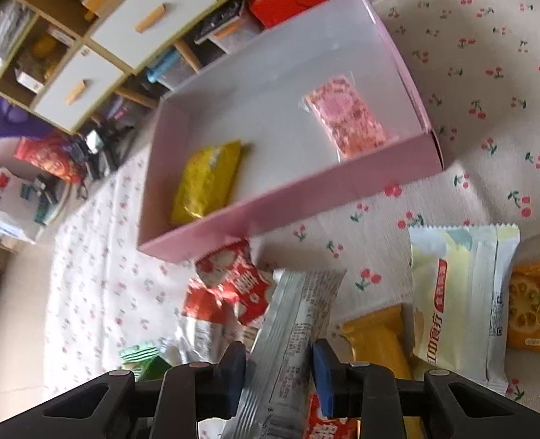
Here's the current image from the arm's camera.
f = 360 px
Point column 316, row 220 — depth, in inches? Format: JSON
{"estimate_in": 10.4}
What is the distance between the camera and point column 286, row 92, in inches? Format: JSON
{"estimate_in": 13.4}
Does the gap between the lens and point column 34, row 292 exceed 50 inches? Format: JSON
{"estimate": true}
I want to know how far point column 181, row 438 is from the camera. I need it in inches. Format: JSON
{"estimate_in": 2.3}
the camera and point column 474, row 166 less than 20 inches apart? Format: JSON
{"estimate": true}
Point column 358, row 50 closer than 5.7 inches to the lens? Format: JSON
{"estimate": false}
